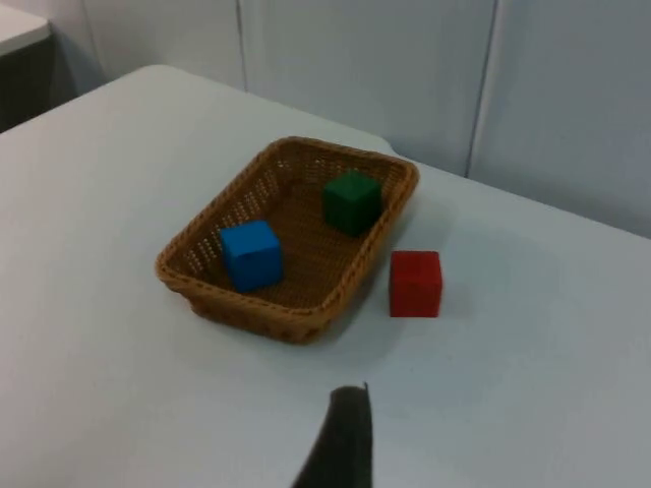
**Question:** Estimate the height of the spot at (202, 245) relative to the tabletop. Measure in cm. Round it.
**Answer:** 4 centimetres.

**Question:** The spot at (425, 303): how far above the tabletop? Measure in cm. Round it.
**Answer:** 2 centimetres.

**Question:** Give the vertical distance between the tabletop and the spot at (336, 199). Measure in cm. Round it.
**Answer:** 5 centimetres.

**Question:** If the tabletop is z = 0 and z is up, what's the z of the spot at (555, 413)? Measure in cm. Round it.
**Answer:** 0 centimetres.

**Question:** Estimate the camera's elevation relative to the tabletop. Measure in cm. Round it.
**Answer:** 46 centimetres.

